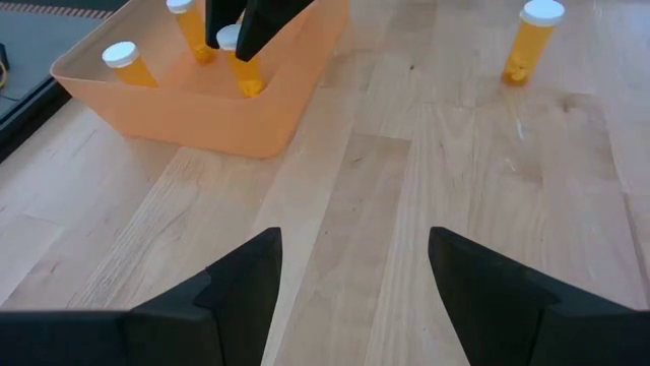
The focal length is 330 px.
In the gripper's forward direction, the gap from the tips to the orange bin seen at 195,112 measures 0.134 metres.
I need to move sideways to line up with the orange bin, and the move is 0.102 metres left.
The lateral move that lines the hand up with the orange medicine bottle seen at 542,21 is 0.144 metres right.
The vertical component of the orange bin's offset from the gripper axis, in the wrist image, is 0.026 metres up.
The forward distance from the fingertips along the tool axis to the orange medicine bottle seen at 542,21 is 0.165 metres.
